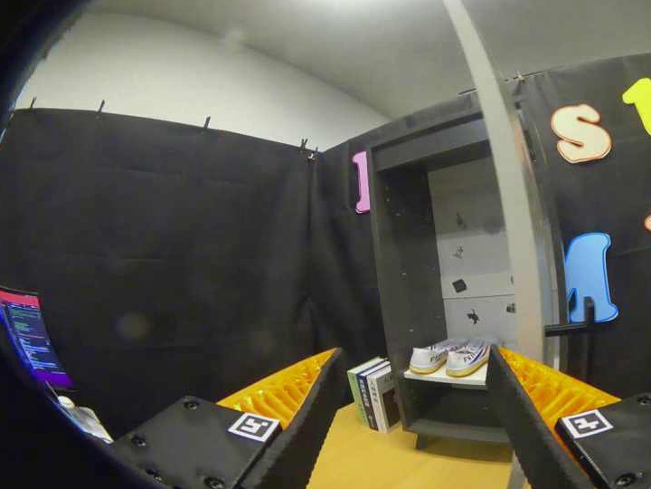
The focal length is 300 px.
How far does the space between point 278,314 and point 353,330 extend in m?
0.31

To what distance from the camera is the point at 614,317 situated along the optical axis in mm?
514

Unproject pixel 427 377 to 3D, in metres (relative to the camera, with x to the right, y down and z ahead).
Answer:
(0.194, 0.329, 0.549)

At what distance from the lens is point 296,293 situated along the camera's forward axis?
1245 millimetres

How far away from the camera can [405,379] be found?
1.981 ft

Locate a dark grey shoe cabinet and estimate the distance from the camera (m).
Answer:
(406,259), 0.684 m

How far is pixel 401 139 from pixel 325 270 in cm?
74.9

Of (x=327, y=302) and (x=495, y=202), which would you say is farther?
(x=327, y=302)

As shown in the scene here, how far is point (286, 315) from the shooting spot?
1202 millimetres

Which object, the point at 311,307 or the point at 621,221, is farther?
the point at 311,307

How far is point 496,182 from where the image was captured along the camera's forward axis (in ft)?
2.25

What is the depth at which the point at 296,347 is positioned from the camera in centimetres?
118.4

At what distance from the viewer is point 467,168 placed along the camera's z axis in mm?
746

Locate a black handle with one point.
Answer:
[579, 327]

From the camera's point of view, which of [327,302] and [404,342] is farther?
[327,302]

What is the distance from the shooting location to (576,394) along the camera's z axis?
67 millimetres

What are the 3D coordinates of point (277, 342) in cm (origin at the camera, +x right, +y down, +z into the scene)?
(-22.0, 44.7, 114.7)

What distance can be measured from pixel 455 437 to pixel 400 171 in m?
0.77

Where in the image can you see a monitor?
[29, 335]

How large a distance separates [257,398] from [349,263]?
1.07 m
